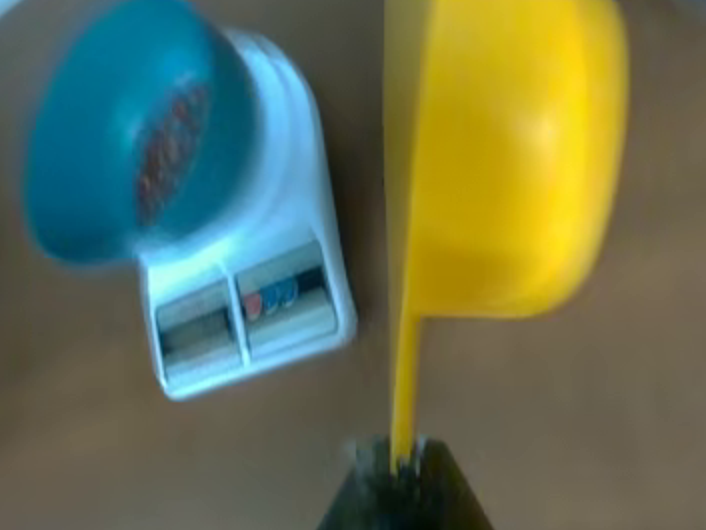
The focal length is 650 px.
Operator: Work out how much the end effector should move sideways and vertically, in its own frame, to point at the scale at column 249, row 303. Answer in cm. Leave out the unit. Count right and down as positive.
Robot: -10.3, 13.3
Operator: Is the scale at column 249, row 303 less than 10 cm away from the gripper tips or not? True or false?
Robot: false
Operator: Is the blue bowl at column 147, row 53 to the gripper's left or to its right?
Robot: left
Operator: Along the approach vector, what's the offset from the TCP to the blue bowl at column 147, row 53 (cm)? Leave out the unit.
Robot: 36.9
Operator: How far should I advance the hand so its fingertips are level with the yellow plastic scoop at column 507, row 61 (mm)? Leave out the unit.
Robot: 30
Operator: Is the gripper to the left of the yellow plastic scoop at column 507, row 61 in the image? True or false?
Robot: true
